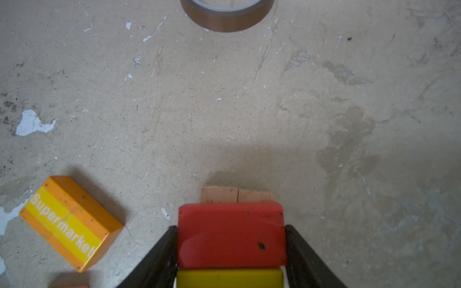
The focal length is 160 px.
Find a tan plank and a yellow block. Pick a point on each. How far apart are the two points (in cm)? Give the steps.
Tan plank: pixel (235, 195), depth ≈ 10.8 cm
Yellow block: pixel (229, 278), depth ≈ 8.4 cm
Difference in the image plane ≈ 3.3 cm
Depth difference = 10.8 - 8.4 = 2.4 cm
Distance = √(difference in the image plane² + depth difference²) = √(3.3² + 2.4²) = 4.1 cm
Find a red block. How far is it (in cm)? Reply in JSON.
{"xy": [230, 234], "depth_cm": 9.0}
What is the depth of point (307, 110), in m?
0.13
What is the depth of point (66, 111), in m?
0.13
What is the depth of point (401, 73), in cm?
13.9
